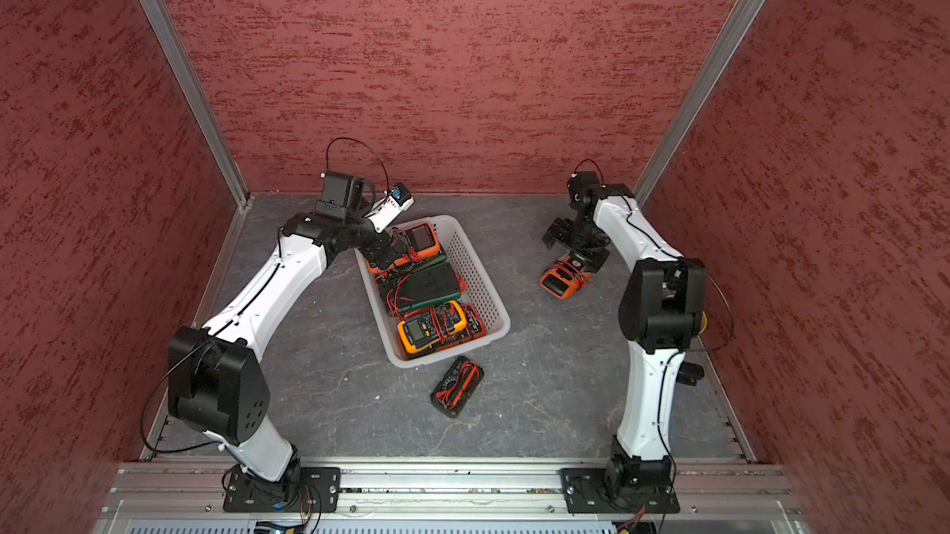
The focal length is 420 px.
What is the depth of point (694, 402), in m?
0.869
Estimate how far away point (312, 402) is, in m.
0.859
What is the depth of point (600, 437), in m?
0.820
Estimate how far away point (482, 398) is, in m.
0.864
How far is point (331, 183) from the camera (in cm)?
65.2
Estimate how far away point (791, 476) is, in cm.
75.9
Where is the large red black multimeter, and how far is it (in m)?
(460, 322), 0.877 m
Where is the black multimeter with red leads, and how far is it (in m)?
(462, 375), 0.858 m
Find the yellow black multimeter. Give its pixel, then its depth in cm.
(421, 328), 87.9 cm
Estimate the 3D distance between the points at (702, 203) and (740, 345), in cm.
33.3
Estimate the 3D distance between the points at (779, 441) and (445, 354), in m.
0.652
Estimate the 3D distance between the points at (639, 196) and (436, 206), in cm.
60.9
